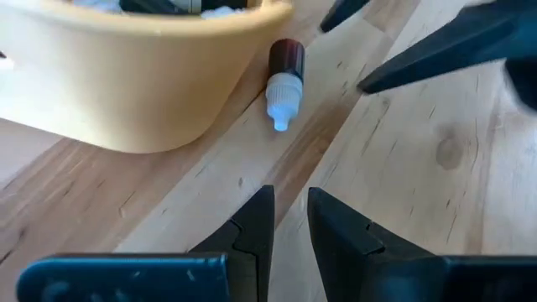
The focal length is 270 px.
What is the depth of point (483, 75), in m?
0.214
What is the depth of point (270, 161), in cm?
12.5
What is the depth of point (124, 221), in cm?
9.7
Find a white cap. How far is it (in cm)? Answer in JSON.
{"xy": [284, 85], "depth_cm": 12.6}
